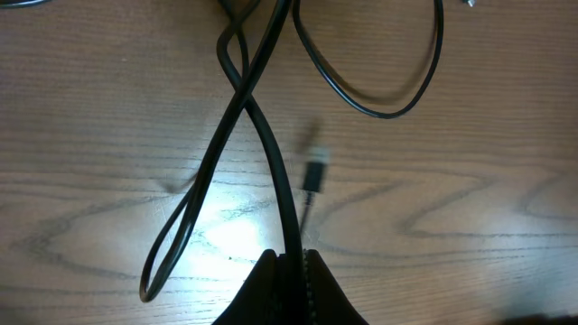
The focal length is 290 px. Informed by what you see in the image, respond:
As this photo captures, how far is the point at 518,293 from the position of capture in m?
0.351

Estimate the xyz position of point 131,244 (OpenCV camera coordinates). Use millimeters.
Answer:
(-126, 64, 228)

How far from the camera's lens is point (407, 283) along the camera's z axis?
0.305 metres

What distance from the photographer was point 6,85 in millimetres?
183

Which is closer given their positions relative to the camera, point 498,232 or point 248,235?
point 248,235

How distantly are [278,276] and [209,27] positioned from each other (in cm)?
18.2

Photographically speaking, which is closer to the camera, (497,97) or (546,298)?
(497,97)

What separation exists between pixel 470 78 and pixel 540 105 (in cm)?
9.0

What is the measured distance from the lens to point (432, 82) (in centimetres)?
25.0

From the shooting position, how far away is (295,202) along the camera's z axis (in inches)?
9.86

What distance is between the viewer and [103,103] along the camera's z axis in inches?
7.78

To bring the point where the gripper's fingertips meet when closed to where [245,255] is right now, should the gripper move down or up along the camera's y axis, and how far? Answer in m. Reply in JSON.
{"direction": "down", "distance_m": 0.046}

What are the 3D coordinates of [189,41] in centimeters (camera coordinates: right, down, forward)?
(-7.0, -8.3, 20.0)

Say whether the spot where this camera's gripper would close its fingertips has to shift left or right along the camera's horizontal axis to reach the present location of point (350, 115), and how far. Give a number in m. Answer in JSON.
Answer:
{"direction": "right", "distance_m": 0.049}

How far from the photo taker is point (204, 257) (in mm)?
245

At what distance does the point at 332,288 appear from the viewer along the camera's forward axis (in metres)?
0.068

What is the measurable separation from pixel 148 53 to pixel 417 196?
0.254 metres

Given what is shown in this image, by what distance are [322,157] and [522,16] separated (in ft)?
0.702

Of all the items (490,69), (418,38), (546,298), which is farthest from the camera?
(546,298)

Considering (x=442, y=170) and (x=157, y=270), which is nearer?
(x=157, y=270)

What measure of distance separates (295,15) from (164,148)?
0.444 ft

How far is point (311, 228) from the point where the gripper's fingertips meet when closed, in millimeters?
169

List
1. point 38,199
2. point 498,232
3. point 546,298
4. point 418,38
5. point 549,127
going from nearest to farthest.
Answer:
point 38,199 → point 418,38 → point 549,127 → point 498,232 → point 546,298

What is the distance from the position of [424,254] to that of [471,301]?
105 mm

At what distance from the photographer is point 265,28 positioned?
208 millimetres

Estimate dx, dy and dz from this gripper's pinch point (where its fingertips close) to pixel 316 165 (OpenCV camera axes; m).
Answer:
(0.022, -0.031, 0.151)

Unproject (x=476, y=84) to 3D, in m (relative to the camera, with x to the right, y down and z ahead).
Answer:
(0.165, -0.070, 0.260)
